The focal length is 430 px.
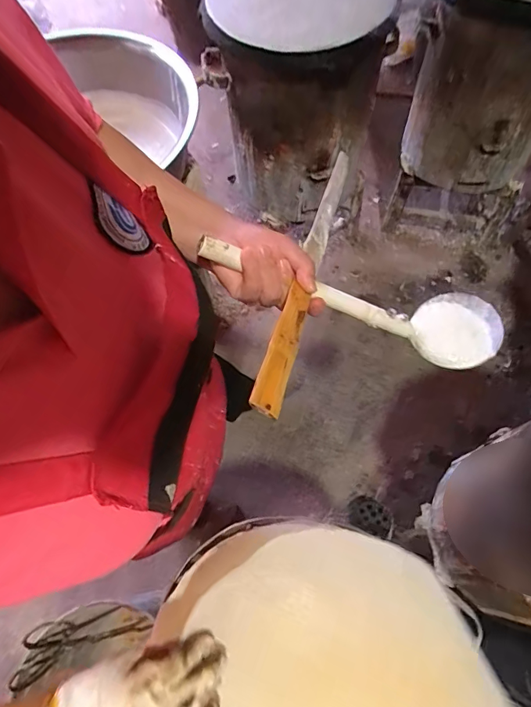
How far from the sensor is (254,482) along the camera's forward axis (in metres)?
1.269

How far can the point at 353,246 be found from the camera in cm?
160.0

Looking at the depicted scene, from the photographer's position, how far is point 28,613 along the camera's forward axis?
3.906 ft

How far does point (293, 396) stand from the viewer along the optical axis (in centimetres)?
136.0

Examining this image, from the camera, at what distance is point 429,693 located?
44.6 centimetres

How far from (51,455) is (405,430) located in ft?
3.949

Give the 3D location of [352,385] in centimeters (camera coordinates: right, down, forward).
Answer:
(27.9, 10.2, 137.8)

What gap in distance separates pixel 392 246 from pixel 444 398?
22.95 inches

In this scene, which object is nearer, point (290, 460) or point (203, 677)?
point (203, 677)

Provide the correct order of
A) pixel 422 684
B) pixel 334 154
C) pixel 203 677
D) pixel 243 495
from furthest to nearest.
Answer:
pixel 243 495, pixel 334 154, pixel 422 684, pixel 203 677

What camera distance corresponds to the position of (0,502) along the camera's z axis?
0.223 meters

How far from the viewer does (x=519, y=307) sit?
1609 mm

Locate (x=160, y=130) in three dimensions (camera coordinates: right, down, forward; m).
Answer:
(-0.284, -0.600, 1.156)

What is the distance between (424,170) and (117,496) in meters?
1.376

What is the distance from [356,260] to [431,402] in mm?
612

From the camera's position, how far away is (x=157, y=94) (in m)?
1.108

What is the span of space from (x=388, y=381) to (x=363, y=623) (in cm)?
97.7

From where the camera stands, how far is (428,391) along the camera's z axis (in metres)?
1.348

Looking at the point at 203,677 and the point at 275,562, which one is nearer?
the point at 203,677

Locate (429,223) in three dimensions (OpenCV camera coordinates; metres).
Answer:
(0.584, -0.462, 1.528)

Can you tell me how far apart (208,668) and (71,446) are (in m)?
0.287

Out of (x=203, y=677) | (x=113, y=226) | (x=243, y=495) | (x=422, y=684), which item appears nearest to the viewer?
(x=113, y=226)

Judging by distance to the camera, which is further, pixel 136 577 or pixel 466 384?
pixel 466 384
